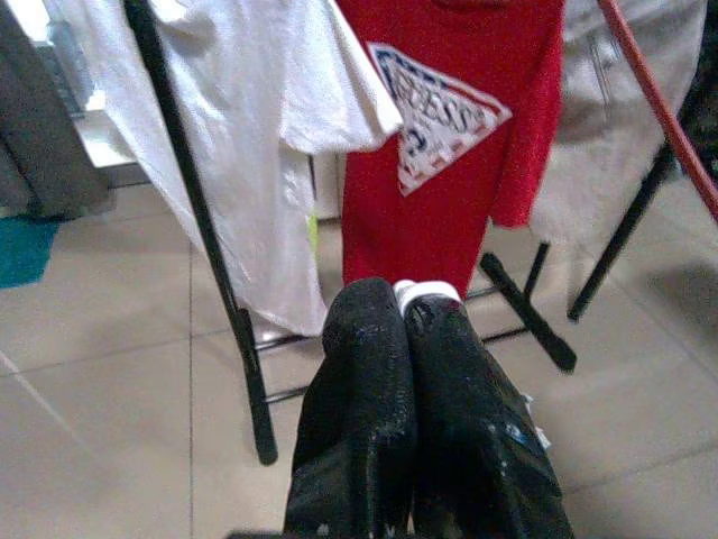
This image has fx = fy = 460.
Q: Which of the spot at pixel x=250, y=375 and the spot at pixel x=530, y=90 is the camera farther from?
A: The spot at pixel x=250, y=375.
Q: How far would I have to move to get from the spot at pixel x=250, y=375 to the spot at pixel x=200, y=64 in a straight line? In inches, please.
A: Approximately 23.8 inches.
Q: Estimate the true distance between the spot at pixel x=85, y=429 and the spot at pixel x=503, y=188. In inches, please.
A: Approximately 34.8 inches.
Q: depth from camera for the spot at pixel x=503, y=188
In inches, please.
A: Approximately 24.7 inches.
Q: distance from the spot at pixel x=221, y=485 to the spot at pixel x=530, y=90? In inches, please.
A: Approximately 31.3 inches.
